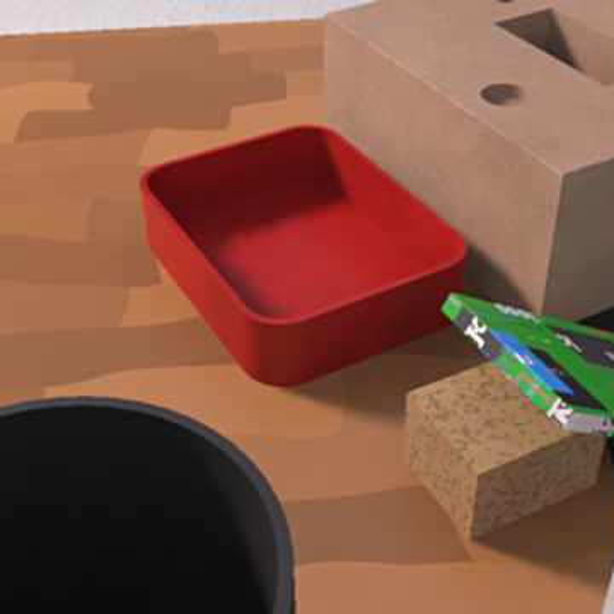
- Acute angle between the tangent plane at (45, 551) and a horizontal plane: 88 deg
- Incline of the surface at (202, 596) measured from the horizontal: 87 deg
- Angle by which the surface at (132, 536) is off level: 88 deg
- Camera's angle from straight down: 52 deg
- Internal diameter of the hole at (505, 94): 2 centimetres
